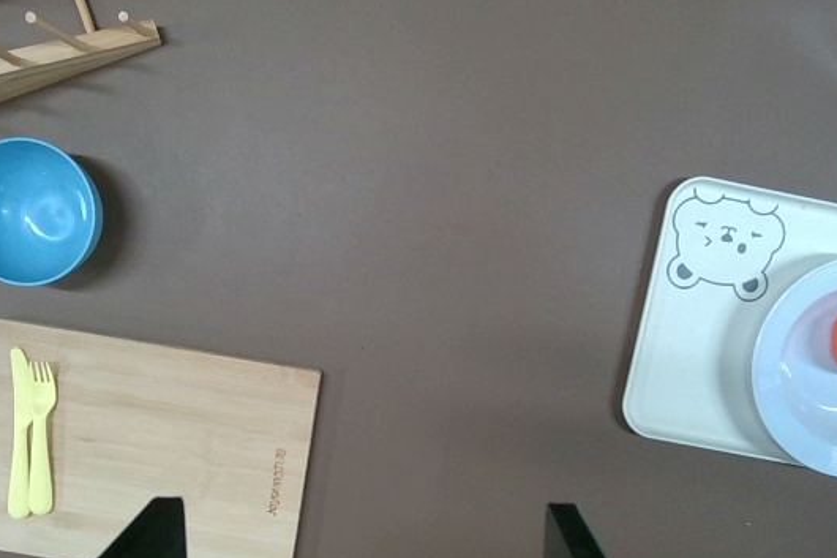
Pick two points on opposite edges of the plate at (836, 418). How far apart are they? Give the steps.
Actual size ~ 21.6 cm
Edge pixels: (828, 263), (828, 473)
Size in pixels = 473 - 263 = 210 px
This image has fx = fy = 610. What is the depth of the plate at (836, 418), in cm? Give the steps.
Distance from the camera = focal length * actual size / size in pixels = 610 * 21.6 / 210 = 62.7 cm
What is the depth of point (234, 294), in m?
0.616
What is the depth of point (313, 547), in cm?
63.5
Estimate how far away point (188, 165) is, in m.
0.607
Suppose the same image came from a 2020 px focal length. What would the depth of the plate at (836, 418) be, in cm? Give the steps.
Distance from the camera = focal length * actual size / size in pixels = 2020 * 21.6 / 210 = 207.8 cm
